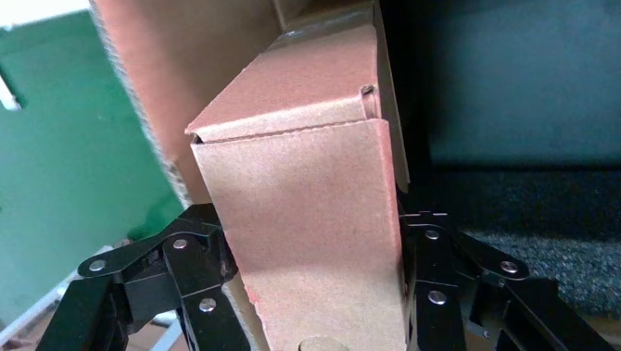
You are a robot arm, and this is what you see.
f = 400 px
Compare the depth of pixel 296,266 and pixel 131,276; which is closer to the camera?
Pixel 131,276
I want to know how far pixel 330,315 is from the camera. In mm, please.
Roughly 139 millimeters
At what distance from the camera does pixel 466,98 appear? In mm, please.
Roughly 347 millimeters
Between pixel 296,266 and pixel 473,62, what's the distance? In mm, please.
Roughly 269 millimeters
